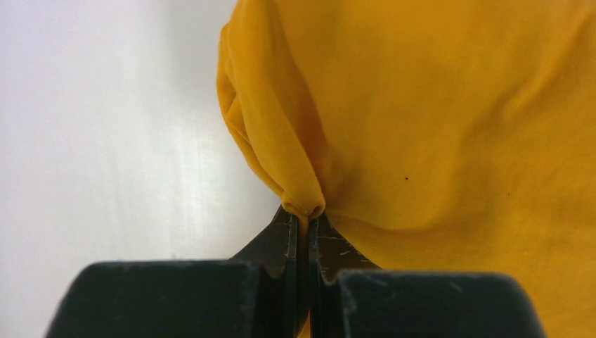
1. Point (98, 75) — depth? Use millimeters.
154 mm
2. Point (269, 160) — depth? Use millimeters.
112 mm
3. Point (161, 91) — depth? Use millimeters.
152 mm
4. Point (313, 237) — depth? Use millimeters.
97 mm
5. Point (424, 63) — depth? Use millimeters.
115 mm
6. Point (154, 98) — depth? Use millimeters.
153 mm
